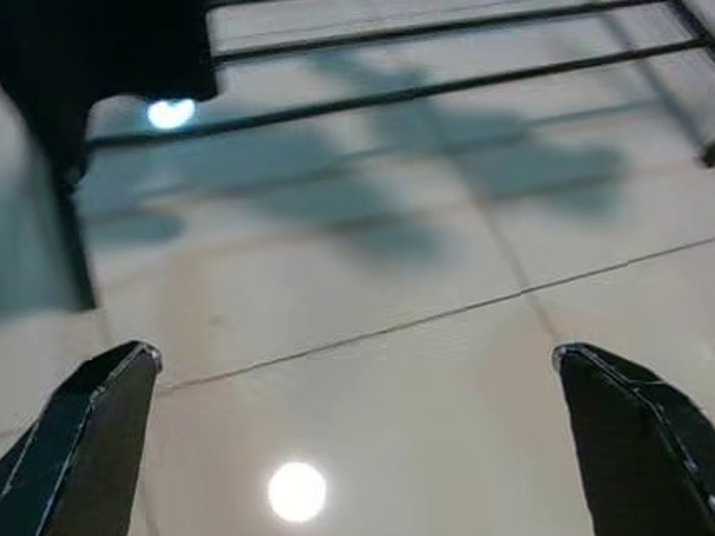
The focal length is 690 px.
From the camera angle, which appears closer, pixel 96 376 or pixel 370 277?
pixel 96 376

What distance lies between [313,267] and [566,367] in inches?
31.81

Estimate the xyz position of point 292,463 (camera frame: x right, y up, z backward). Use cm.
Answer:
(-7.6, -22.7, -78.6)

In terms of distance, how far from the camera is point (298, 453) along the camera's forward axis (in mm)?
793

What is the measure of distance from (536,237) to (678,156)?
1.062ft

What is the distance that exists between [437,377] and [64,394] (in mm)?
808

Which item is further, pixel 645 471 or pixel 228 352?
pixel 228 352

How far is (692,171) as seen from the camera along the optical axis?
3.698 ft

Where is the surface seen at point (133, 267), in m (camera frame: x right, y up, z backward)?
(-0.293, 0.001, -0.871)

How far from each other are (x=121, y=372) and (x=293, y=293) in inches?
31.58

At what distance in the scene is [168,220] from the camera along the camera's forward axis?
0.91 m

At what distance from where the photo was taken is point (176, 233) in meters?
0.90

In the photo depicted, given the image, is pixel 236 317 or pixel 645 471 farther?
pixel 236 317

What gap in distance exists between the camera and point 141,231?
894 mm

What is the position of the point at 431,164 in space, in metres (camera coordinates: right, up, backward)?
(0.110, 0.156, -1.039)

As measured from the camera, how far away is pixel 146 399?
107 mm

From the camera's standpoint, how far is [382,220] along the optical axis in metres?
0.97

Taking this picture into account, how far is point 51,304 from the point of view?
838mm

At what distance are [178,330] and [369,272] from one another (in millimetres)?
265

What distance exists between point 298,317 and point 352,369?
9.6cm

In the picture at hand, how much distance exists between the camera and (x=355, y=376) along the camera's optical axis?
2.809 feet
